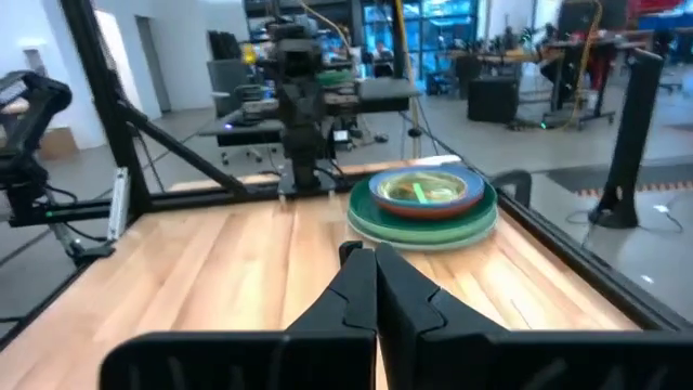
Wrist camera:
[request] Is the spot at pixel x=364, y=147 out past 200 centimetres from the camera?
[reply] Yes.
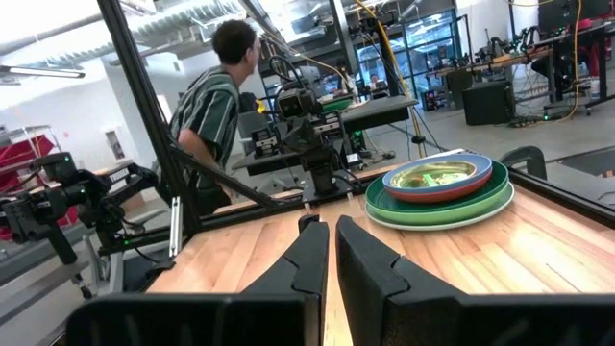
[request] Is the spot at pixel x=97, y=118 out past 850 centimetres from the camera?
[reply] No.
